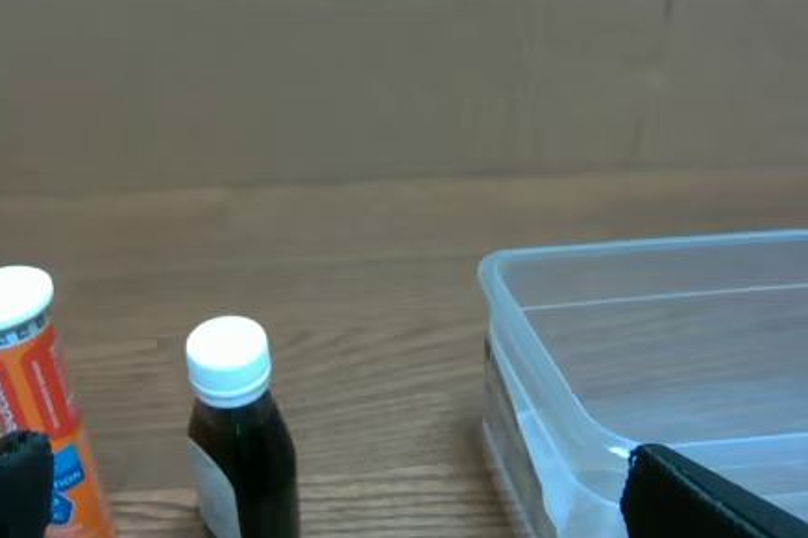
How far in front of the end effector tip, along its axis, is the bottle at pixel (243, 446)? about 9.6 centimetres
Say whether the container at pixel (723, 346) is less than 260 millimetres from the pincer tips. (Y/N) N
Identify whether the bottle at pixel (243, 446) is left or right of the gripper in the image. left
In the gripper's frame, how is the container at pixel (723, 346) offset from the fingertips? 21.9 centimetres right, 12.3 centimetres down, 21.0 centimetres forward
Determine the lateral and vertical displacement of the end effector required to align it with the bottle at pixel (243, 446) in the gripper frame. 3.4 centimetres left, 8.8 centimetres down
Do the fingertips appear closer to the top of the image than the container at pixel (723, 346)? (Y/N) N
